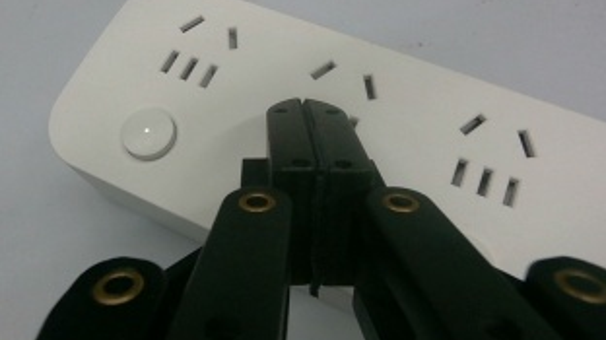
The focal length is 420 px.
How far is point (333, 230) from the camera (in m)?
0.085
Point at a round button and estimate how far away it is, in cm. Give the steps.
Pixel: (150, 133)
Edge pixels: (130, 153), (168, 115)
Size in pixels = √((168 − 130)² + (153 − 115)²) = 54 px
Actual size ≈ 1.5 cm
Depth = focal length × actual size / size in pixels = 420 × 1.5 / 54 = 11.7 cm
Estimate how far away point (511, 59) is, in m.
0.156
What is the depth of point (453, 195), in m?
0.107
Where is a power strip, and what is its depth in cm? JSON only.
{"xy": [451, 90], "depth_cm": 11.9}
